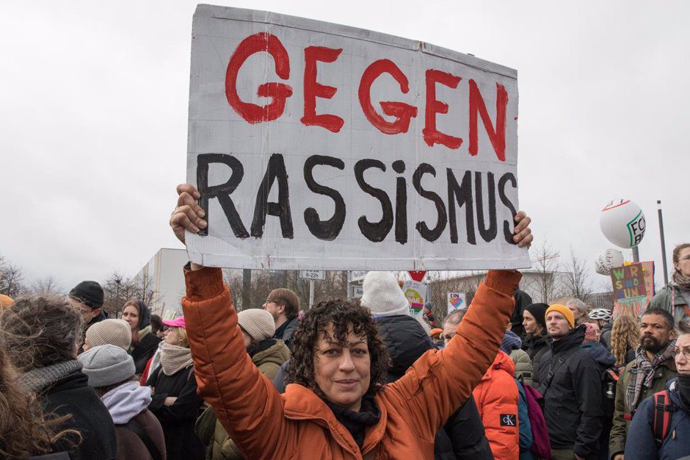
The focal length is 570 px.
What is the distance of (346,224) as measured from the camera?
93.9 inches

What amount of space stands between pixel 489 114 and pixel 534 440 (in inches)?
110

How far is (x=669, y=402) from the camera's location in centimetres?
325

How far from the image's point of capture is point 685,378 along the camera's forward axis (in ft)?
10.4

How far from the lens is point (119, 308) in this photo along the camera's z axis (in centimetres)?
2760

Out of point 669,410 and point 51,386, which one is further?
point 669,410

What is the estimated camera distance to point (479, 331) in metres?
2.51

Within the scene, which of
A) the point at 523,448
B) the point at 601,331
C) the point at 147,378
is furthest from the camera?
the point at 601,331

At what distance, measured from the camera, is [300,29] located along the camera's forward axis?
2441 millimetres

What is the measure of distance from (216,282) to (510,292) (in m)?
1.32

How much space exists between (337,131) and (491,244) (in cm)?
89

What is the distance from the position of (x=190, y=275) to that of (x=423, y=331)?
4.77 ft

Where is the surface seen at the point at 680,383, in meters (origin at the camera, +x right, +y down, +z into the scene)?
(1.96, 0.89, 3.19)

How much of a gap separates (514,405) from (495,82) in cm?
223

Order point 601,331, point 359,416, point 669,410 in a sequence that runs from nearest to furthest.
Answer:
point 359,416 → point 669,410 → point 601,331

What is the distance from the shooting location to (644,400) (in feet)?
11.0

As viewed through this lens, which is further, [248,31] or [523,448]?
[523,448]

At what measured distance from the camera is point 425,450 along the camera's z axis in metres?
2.32

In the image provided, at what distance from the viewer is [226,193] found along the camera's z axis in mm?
2202

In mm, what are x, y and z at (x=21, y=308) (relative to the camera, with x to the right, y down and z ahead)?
(-1360, 332, 2485)

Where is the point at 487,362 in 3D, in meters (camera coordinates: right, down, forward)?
(0.64, 0.60, 2.52)

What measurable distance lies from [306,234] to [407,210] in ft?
1.58

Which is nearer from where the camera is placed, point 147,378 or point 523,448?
point 523,448
